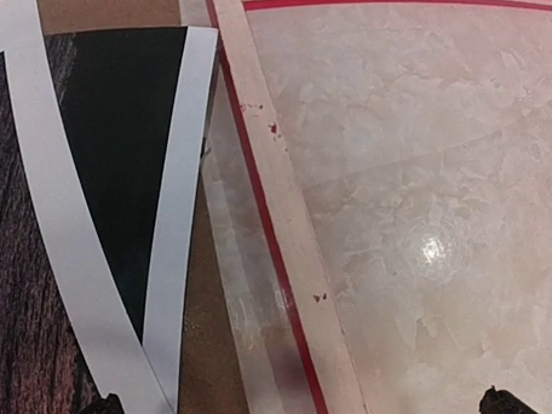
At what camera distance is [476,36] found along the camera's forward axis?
258 mm

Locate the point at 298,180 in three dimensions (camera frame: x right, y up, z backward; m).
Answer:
(0.010, 0.012, -0.201)

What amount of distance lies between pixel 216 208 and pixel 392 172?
89mm

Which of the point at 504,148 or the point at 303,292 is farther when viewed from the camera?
the point at 504,148

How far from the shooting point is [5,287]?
162 mm

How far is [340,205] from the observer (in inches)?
7.85

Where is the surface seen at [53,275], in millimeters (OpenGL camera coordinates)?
(-96, -29, -167)

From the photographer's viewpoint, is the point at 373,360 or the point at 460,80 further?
the point at 460,80

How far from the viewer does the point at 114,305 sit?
0.166 m

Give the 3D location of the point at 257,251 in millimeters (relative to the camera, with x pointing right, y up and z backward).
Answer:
(-8, -19, -186)

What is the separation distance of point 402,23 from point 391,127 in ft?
0.276

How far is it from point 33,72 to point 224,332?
6.65 inches

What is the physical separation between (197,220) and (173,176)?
0.023 metres

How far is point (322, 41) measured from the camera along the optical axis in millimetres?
234

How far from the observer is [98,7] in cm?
22.1

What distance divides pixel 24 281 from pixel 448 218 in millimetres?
203

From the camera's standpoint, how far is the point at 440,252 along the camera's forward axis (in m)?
0.198

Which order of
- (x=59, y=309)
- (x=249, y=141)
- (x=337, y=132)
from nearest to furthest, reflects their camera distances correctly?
1. (x=59, y=309)
2. (x=249, y=141)
3. (x=337, y=132)

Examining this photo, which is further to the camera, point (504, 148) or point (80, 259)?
point (504, 148)

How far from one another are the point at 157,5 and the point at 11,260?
16.1 cm

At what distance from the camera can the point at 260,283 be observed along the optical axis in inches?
7.14

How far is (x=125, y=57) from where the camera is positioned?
0.208 m

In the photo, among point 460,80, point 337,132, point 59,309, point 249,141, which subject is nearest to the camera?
point 59,309
